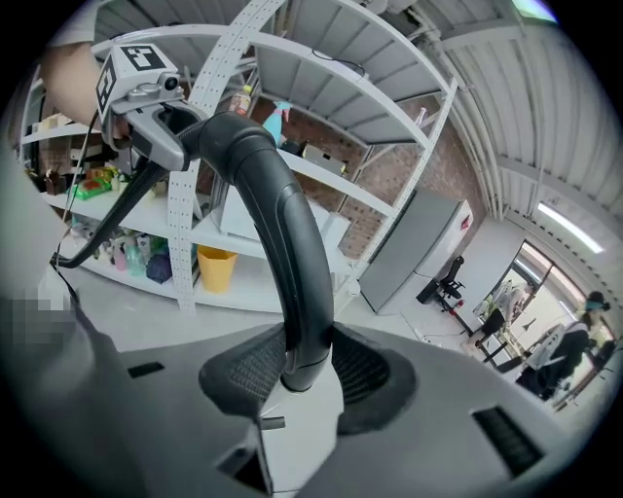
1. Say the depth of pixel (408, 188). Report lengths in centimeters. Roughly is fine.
approximately 64 cm
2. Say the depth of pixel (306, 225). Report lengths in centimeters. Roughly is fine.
approximately 10 cm
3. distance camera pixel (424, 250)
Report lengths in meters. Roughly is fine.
approximately 1.20 m
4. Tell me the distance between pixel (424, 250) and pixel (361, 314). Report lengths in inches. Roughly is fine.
approximately 36 in
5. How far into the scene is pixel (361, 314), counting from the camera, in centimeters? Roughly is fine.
approximately 149 cm
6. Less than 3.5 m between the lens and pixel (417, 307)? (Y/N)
Y
